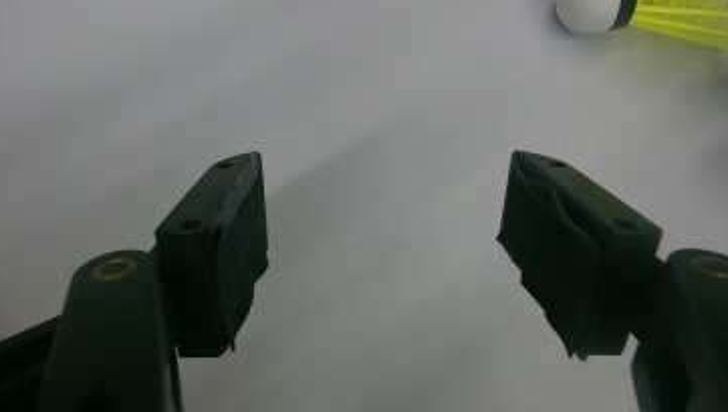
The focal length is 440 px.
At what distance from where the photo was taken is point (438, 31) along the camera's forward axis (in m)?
0.180

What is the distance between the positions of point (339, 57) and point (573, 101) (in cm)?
10.1

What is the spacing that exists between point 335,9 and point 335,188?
72mm

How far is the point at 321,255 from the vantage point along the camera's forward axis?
0.165 metres

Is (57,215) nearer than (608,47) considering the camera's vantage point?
Yes

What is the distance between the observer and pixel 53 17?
0.512 ft

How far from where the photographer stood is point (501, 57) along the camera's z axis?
18.3 cm

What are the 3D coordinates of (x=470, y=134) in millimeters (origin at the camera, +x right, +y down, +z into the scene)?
(43, -29, 178)

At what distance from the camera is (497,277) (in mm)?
175

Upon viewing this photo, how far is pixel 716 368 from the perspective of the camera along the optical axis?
55 mm

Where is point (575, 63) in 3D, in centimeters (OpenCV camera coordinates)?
(9.1, -6.1, 18.8)

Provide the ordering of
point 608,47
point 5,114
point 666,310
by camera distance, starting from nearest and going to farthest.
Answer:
point 666,310 < point 5,114 < point 608,47

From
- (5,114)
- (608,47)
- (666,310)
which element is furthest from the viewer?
(608,47)

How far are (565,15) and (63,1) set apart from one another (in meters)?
0.194

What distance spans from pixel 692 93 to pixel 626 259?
0.169 metres

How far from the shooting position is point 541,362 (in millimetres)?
175

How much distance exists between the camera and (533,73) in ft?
0.606

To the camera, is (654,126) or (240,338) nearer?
(240,338)

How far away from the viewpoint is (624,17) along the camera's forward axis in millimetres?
168

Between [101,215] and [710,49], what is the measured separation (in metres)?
0.266

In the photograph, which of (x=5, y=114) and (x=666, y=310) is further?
(x=5, y=114)

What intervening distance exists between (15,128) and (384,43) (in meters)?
0.139

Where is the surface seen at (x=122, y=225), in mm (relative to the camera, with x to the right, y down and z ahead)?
(-87, 7, 154)
